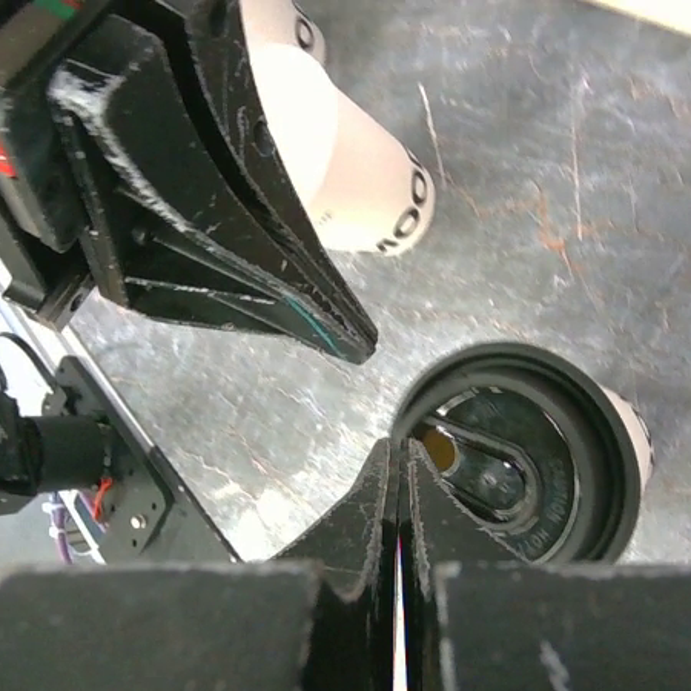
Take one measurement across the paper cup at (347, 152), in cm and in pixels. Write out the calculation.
Actual size ≈ 12.4 cm
Edge pixels: (295, 48), (398, 254)
Size in the image = √((398 - 295)² + (254 - 48)²) = 230 px
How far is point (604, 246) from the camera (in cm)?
30.0
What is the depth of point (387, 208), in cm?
31.3
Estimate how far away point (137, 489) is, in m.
0.480
